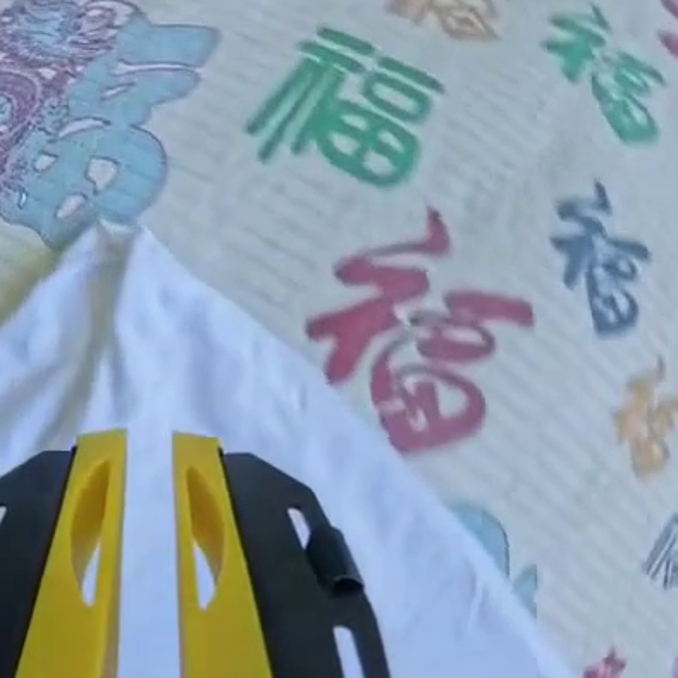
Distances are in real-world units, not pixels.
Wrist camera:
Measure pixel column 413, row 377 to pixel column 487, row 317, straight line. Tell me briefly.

Straight line: 5.8 centimetres.

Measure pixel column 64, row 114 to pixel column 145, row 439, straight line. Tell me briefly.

Straight line: 20.4 centimetres.

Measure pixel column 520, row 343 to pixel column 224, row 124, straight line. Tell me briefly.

Straight line: 20.9 centimetres.

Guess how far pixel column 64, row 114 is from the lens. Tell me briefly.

That's 24.9 centimetres.

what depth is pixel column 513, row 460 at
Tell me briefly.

It's about 28.7 centimetres away.

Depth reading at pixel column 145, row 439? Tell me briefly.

Roughly 22.0 centimetres.

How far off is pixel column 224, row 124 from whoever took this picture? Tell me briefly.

26.8 centimetres from the camera.

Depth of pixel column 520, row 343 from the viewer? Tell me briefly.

Close to 29.1 centimetres.

